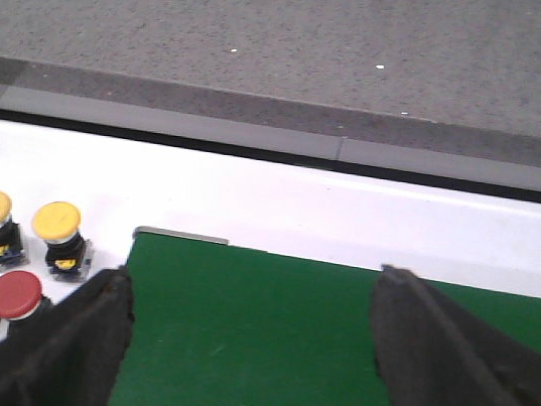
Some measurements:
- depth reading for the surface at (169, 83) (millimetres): 491
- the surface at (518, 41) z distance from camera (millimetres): 591
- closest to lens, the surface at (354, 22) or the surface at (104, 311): surface at (104, 311)
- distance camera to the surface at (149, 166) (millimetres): 540
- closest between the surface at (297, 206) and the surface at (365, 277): surface at (365, 277)
